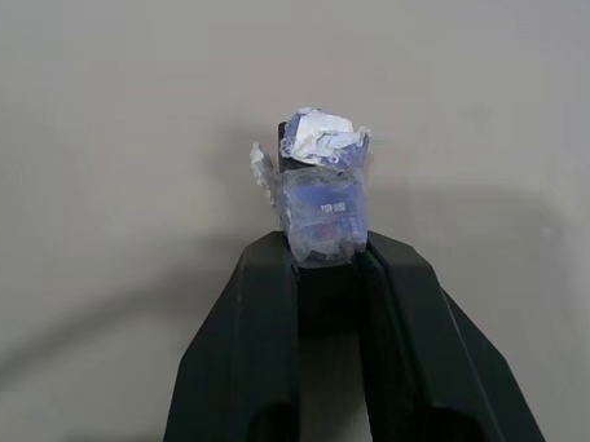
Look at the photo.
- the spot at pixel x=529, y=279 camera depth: 10.5 centimeters.
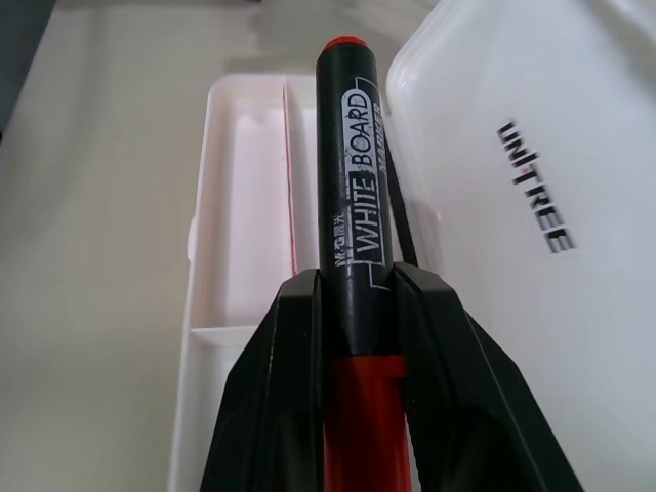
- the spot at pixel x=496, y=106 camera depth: 15.5 centimeters.
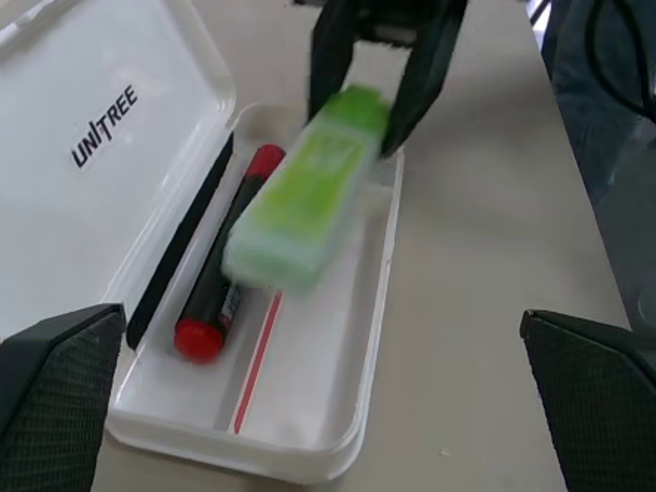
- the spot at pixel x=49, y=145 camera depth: 19.5 centimeters.
